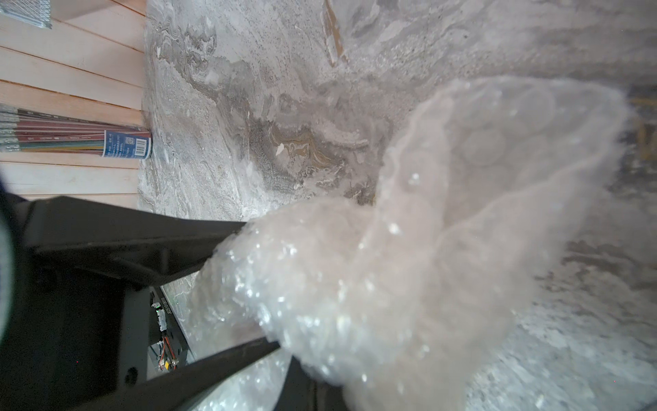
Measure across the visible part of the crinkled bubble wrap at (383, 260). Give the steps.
Actual size ≈ 13.9 cm
Opposite edges: (311, 372), (502, 77)
Apparent size = √((502 - 311)² + (372 - 77)²) = 351 px
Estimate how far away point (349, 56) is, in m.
0.16
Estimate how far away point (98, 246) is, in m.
0.08
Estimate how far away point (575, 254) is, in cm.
9.4
